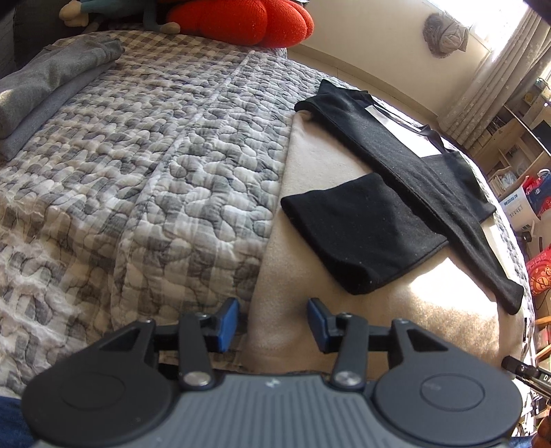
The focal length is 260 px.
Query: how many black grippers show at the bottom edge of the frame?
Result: There are two black grippers.
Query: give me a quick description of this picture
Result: Dark clothing lies on a tan cloth over a bed with a grey pebble-pattern quilt, with two black grippers at the bottom edge and a cluttered shelf on the right.
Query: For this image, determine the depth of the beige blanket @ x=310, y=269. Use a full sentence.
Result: The camera is separated from the beige blanket @ x=310, y=269 by 16.3 cm.
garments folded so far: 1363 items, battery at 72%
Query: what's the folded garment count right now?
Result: 1363 items have been folded so far.
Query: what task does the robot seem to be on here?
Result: handling or folding clothes
